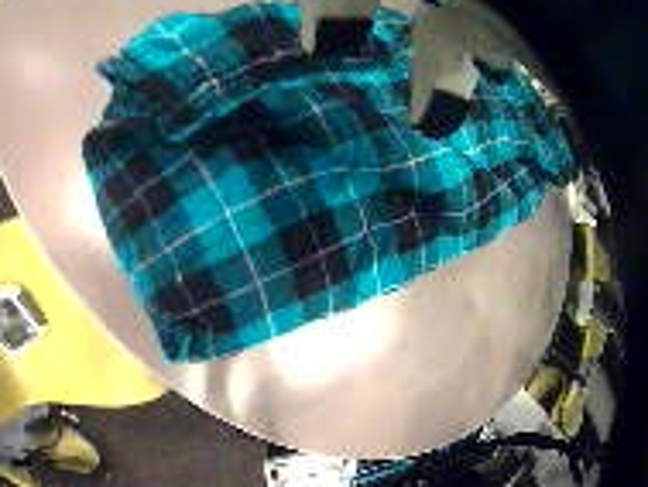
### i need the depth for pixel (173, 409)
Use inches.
33.3 in.

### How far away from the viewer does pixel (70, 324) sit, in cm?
33.3 cm.

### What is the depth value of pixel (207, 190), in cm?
13.8 cm.

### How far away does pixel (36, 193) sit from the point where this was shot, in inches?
4.3 in.

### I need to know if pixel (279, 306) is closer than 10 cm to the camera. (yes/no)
No.

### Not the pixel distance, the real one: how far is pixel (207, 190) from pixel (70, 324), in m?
0.517 m.

